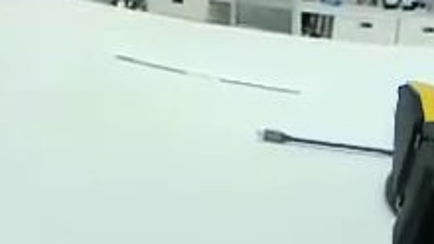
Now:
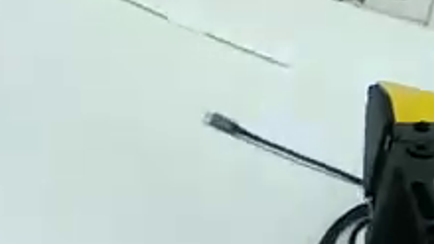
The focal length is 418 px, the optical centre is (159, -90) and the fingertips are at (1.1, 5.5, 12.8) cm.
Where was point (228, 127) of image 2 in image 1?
[278, 138]
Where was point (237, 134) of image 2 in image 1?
[288, 142]
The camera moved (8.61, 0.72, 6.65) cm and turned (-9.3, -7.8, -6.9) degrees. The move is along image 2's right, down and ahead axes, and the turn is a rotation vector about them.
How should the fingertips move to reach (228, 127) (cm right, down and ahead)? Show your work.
In image 1: (278, 138)
Lens distortion: too large to triangulate
Estimated depth ≈ 30.5 cm
Right of the camera ≈ 5.6 cm
Down from the camera ≈ 17.7 cm
Offset = (right, down, depth) − fingertips = (5.6, 17.7, 30.5) − (1.1, 5.5, 12.8) = (4.5, 12.2, 17.7) cm
Between the fingers? no
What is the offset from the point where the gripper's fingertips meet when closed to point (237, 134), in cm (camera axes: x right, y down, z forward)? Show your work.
In image 1: (288, 142)
Lens distortion: too large to triangulate
Estimated depth ≈ 29.8 cm
Right of the camera ≈ 6.3 cm
Down from the camera ≈ 18.1 cm
Offset = (right, down, depth) − fingertips = (6.3, 18.1, 29.8) − (1.1, 5.5, 12.8) = (5.2, 12.6, 17.0) cm
Between the fingers? no
